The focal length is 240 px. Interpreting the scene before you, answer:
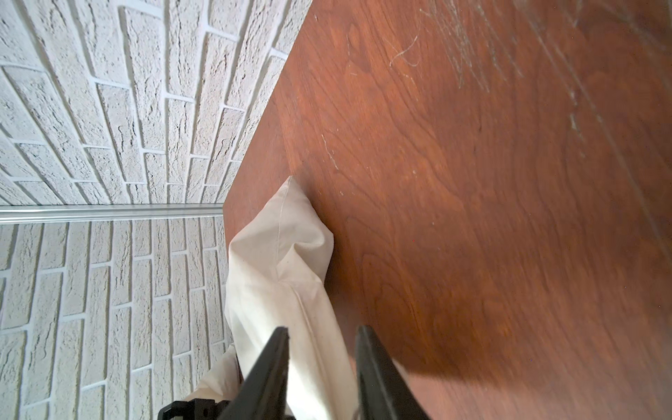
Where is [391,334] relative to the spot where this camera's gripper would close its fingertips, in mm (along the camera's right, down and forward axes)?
(57, 52, 107)

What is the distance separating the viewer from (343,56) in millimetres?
255

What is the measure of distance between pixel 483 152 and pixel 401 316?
5.07 inches

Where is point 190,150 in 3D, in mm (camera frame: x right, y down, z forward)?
(-314, -122, 553)

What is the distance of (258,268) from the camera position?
205 millimetres

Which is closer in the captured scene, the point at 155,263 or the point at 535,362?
the point at 535,362

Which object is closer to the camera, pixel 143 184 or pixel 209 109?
pixel 209 109

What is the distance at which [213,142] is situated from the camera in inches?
21.40

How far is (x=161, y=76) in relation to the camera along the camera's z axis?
0.380 metres

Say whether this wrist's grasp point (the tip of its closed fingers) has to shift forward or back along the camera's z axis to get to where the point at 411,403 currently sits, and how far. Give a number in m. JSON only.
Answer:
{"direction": "back", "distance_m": 0.036}

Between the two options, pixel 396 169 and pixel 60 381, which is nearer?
pixel 396 169

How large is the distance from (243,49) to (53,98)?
0.312 meters

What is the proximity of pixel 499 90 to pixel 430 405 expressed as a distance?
201mm

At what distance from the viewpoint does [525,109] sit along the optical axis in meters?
0.125

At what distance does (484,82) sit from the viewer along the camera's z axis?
14.1cm

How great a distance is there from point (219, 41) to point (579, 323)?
1.504 feet

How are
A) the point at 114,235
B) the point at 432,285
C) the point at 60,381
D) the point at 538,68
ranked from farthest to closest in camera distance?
the point at 114,235 → the point at 60,381 → the point at 432,285 → the point at 538,68

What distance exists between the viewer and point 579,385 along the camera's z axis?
0.358ft

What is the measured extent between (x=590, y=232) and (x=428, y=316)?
0.102 metres

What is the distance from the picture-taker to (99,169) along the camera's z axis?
54.4 cm

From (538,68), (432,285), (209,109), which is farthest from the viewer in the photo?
(209,109)

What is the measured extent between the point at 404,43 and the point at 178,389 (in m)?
0.868

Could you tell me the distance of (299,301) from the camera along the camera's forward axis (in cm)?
18.2

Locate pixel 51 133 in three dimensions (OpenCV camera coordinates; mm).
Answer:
(-500, -124, 430)

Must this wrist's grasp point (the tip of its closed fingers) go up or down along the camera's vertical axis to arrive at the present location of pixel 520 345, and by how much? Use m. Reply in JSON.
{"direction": "down", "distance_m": 0.020}

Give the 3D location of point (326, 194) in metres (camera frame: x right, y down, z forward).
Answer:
(0.003, -0.013, 0.282)

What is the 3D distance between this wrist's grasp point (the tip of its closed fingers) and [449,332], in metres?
0.110
